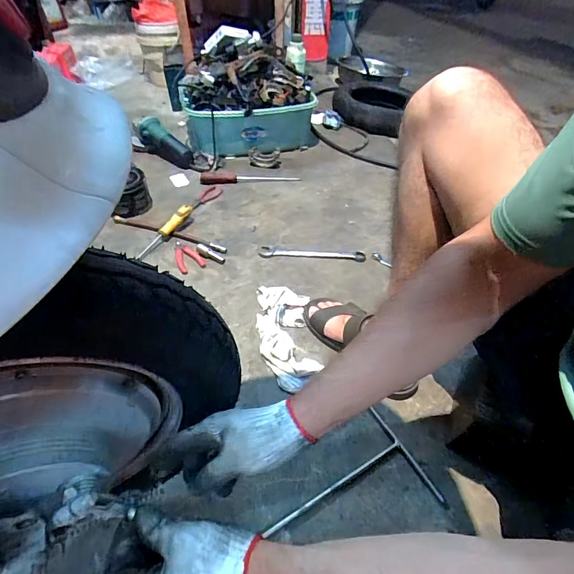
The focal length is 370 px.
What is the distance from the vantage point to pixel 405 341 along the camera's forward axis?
35.5 centimetres

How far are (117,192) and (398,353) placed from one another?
0.285m

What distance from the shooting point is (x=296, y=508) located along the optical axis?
524 millimetres

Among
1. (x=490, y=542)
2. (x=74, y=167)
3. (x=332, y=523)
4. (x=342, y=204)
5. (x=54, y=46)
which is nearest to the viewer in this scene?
(x=74, y=167)

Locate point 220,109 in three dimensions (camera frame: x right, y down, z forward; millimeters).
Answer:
(-205, -552, 1157)

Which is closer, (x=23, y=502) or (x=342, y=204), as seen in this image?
(x=23, y=502)

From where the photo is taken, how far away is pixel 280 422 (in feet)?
1.140

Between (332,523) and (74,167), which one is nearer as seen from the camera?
(74,167)

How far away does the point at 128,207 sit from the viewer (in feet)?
3.363

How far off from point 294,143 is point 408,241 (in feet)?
3.059

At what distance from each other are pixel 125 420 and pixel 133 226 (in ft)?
2.496

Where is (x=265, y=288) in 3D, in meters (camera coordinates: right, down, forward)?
(-0.046, 0.003, 0.817)

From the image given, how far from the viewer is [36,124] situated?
0.152m

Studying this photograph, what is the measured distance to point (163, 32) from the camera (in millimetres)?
1671

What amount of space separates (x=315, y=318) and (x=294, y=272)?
0.174m

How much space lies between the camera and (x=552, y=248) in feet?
0.961

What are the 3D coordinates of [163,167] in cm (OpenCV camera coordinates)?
(-40.8, -39.4, 123.8)

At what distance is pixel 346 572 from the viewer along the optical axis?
0.897 feet

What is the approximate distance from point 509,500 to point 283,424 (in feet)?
1.374

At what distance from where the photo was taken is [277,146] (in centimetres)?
130.5

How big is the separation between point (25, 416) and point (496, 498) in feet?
1.973

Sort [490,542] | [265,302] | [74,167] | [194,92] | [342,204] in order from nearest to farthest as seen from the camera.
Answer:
[74,167] < [490,542] < [265,302] < [342,204] < [194,92]

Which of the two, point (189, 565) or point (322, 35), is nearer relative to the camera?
point (189, 565)
